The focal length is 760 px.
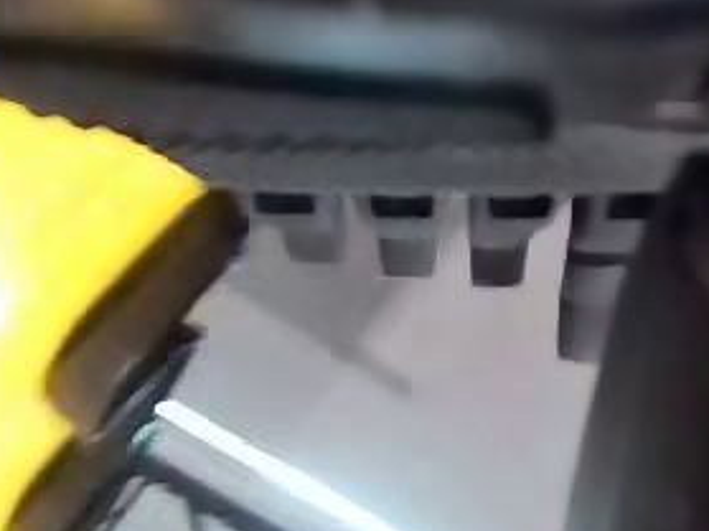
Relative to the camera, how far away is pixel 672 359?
2.12 inches

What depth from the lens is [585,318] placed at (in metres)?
0.11

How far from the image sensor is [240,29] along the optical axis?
5.4 centimetres

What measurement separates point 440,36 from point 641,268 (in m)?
0.02

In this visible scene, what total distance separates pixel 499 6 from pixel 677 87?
0.01m

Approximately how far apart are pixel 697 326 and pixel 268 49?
0.04m

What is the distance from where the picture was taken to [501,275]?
11.5cm

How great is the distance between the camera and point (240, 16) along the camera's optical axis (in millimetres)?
53

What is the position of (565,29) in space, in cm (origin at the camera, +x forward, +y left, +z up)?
(5.1, -1.4, 1.5)

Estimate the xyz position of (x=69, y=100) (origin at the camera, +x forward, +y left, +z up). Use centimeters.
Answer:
(6.1, 2.1, 1.2)

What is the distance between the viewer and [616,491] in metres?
0.06

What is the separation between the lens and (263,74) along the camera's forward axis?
56 millimetres

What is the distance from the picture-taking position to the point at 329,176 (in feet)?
0.26

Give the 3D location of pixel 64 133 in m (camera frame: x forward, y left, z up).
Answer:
(0.344, 0.119, 0.053)

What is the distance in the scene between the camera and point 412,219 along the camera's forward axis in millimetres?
107
